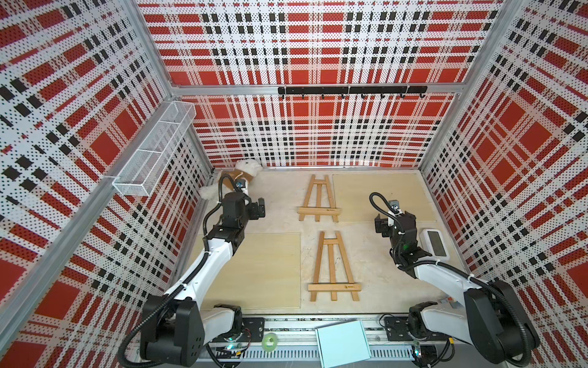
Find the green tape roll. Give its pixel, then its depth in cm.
(272, 335), 74.1 cm
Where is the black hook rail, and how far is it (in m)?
(362, 90), 0.901 m
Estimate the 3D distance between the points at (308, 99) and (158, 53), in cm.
57.8
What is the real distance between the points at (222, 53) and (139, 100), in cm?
33.3
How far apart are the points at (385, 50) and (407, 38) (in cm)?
7.7
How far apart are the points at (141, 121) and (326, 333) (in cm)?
93.3
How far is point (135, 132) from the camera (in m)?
0.745
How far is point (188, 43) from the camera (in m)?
0.799
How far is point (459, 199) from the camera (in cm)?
98.6
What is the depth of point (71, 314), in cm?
53.6
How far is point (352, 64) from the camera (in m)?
0.857
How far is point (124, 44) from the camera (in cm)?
70.4
